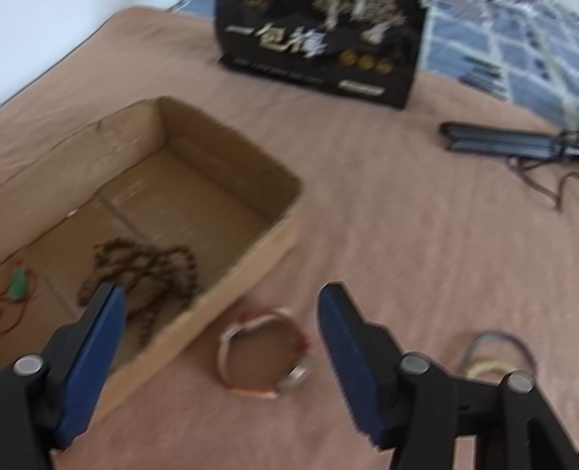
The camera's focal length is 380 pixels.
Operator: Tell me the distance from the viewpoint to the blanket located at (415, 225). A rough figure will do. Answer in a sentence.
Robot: Seen from the camera, the blanket located at (415, 225) lies at a depth of 12 inches.
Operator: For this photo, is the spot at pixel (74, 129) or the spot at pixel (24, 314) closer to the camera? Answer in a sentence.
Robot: Comparing how far the spot at pixel (74, 129) and the spot at pixel (24, 314) are from the camera, the nearer is the spot at pixel (24, 314).
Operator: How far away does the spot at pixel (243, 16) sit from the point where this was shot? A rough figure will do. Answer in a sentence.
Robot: Measured from the camera, the spot at pixel (243, 16) is 14 inches away.
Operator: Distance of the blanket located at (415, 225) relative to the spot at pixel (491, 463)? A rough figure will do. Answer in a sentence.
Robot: A straight line from the spot at pixel (491, 463) to the blanket located at (415, 225) would be 10 inches long.
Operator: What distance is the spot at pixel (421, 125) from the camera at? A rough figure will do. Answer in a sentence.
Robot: In camera coordinates, the spot at pixel (421, 125) has a depth of 15 inches.
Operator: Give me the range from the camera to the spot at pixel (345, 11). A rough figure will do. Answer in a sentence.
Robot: The distance between the lens and the spot at pixel (345, 11) is 14 inches.
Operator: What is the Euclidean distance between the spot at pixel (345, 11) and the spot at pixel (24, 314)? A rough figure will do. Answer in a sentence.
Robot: The 3D distance between the spot at pixel (345, 11) and the spot at pixel (24, 314) comes to 16 inches.
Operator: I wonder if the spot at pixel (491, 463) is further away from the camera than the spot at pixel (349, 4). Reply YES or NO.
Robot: NO.
